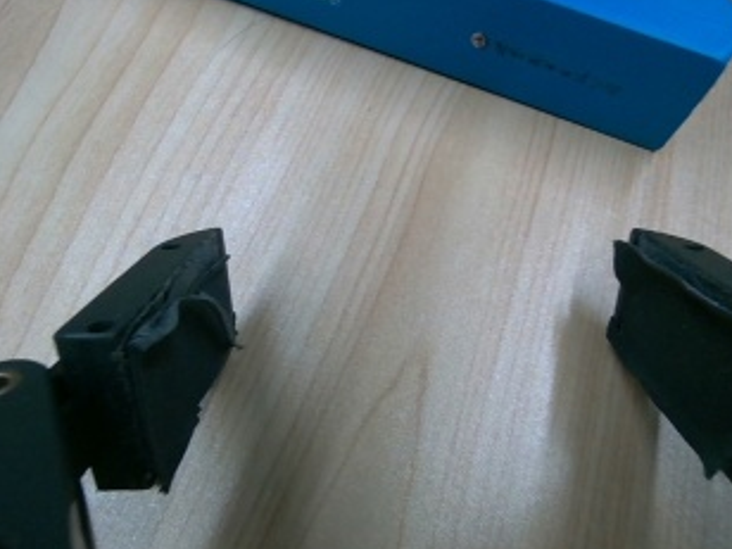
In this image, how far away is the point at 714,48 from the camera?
93 millimetres

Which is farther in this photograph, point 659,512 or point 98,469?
point 659,512

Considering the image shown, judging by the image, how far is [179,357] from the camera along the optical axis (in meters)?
0.072

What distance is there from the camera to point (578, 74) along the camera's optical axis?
0.360 ft

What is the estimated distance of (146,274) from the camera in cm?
7.5

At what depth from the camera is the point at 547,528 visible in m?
0.086

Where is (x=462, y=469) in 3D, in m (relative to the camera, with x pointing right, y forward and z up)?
(0.017, 0.090, -0.035)

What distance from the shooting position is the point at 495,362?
9.8cm

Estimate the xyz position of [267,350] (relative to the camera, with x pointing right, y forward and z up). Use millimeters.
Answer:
(-19, 101, -15)

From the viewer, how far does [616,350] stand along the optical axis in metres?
0.097

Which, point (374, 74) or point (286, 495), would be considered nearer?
point (286, 495)

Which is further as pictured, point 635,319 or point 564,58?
point 564,58

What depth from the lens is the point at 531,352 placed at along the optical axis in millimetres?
99

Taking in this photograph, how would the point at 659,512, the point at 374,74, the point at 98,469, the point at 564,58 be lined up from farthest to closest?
the point at 374,74, the point at 564,58, the point at 659,512, the point at 98,469

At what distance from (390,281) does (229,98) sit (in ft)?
0.207

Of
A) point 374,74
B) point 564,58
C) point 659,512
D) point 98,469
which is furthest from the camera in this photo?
point 374,74

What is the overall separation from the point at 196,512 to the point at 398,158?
83mm

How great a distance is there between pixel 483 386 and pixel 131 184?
0.289 feet

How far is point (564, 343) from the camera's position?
100 millimetres

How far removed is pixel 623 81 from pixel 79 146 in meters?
0.123

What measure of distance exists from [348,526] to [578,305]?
0.200 ft

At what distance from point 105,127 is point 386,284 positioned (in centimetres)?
7.8

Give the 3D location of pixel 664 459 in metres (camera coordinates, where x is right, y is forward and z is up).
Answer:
(0.054, 0.090, -0.033)
